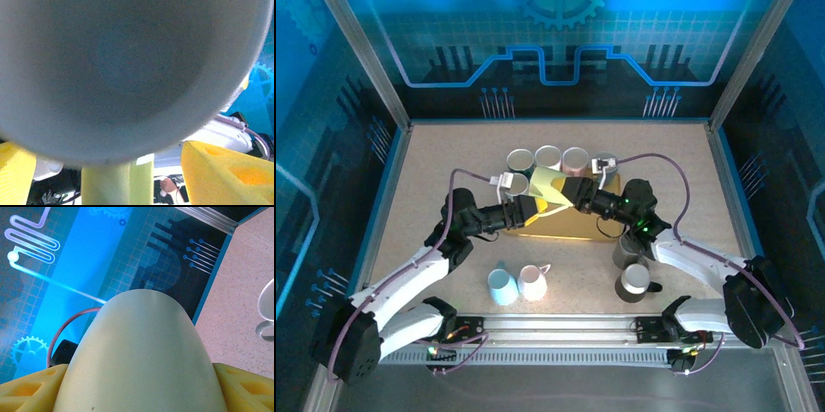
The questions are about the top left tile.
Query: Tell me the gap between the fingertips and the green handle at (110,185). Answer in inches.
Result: 1.3
